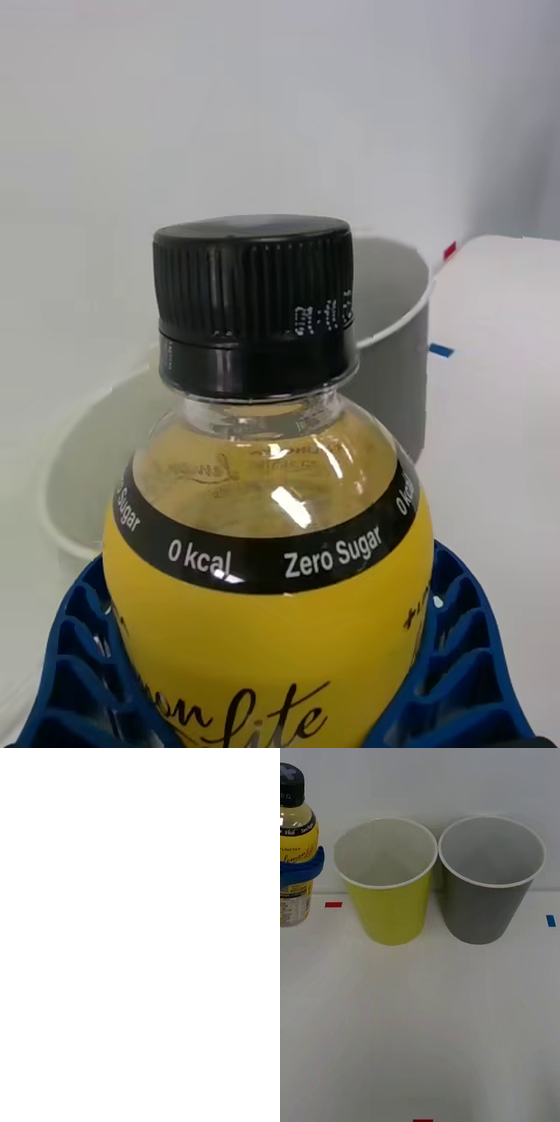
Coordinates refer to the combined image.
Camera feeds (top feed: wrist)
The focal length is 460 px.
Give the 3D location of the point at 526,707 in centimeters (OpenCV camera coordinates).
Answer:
(19.4, 25.8, 35.5)

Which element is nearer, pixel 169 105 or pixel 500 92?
pixel 169 105

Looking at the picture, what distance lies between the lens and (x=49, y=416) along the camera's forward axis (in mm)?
392

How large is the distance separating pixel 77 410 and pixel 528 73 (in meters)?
0.93

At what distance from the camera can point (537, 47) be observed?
79.3cm

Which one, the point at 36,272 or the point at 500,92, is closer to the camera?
the point at 36,272

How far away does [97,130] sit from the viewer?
358 mm

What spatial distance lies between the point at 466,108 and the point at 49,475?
75.7 centimetres

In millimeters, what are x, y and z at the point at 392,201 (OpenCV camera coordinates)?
(163, -248, 650)

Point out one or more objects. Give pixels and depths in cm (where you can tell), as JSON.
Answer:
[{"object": "PET bottle", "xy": [269, 549]}, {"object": "gray bin", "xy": [396, 351], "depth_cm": 40.2}]

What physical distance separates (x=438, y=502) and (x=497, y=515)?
60 millimetres

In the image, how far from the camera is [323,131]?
0.51m

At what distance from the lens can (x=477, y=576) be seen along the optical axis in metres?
0.43

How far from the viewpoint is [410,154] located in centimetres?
64.0

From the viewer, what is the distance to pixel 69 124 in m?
0.34

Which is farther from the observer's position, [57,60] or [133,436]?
[133,436]

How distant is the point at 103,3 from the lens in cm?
33.9

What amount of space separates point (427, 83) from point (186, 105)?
380mm
